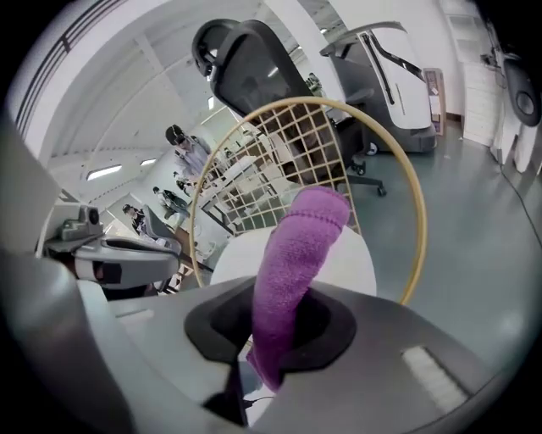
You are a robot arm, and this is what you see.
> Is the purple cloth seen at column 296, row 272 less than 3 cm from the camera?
no
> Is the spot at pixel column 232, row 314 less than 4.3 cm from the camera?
no
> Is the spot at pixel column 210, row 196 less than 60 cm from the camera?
no
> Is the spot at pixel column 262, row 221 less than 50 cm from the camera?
no
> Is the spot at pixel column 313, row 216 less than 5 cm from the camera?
no
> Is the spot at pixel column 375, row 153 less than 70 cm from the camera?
no
